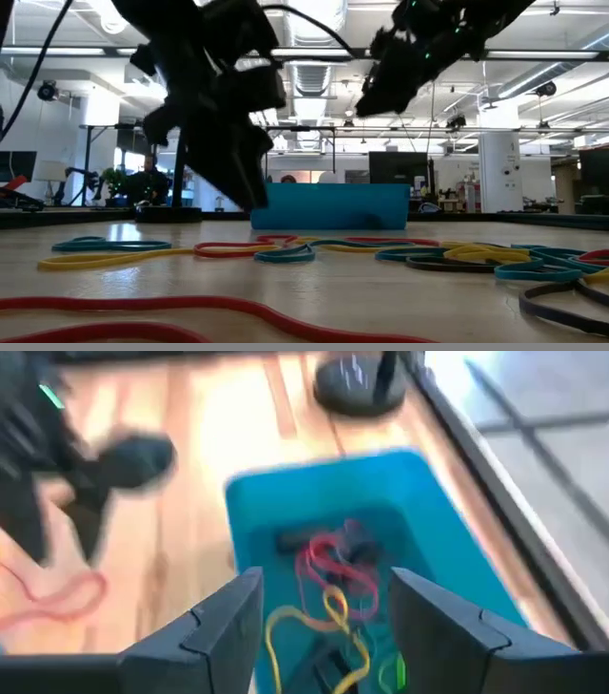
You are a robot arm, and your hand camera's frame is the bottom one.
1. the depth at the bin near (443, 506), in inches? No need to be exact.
12
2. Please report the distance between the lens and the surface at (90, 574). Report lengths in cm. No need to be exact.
31
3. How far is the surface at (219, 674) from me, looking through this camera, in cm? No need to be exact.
6
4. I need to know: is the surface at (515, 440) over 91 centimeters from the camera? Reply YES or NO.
YES
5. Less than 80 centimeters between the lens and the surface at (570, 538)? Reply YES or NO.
NO
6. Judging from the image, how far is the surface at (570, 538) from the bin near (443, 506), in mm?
1523
